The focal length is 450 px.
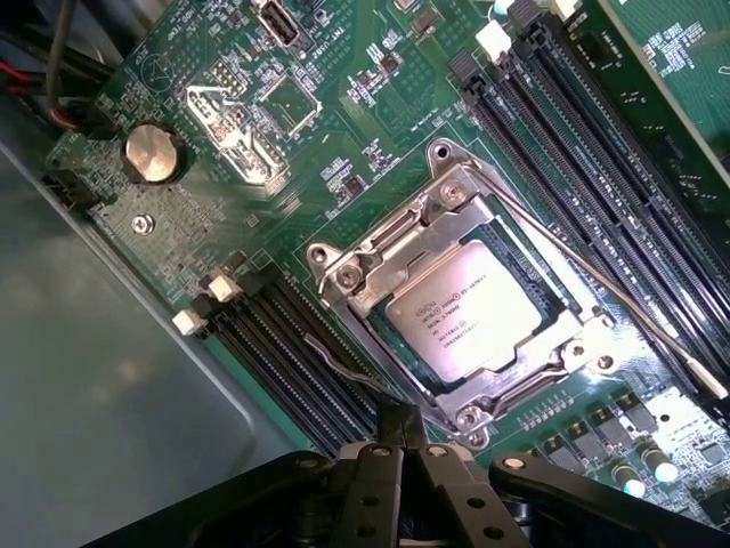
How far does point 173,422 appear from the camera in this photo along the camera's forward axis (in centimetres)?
18.0

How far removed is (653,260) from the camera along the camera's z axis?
147 millimetres

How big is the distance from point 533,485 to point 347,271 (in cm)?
9.3

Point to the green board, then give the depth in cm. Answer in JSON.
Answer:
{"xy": [378, 127], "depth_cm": 15.2}

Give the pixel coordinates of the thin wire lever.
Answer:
[631, 304]

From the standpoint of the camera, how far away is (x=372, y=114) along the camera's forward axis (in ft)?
0.495

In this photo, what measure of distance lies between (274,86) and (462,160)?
69 millimetres

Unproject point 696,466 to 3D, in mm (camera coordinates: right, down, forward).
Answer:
(125, 71, 168)

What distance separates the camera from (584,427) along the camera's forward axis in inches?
6.56

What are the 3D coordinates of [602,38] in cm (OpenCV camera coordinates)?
(6.2, -6.2, 11.5)

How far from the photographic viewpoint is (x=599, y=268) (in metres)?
0.151

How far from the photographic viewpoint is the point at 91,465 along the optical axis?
0.648 ft

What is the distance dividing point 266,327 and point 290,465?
8.7 cm

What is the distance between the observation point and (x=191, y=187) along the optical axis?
167 mm

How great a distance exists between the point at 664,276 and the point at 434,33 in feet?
0.360

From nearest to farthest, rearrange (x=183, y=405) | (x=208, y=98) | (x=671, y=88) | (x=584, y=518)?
(x=584, y=518) → (x=671, y=88) → (x=208, y=98) → (x=183, y=405)

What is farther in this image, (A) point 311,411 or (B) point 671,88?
(A) point 311,411

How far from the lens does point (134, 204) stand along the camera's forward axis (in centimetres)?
17.2

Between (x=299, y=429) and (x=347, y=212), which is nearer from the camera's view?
(x=347, y=212)
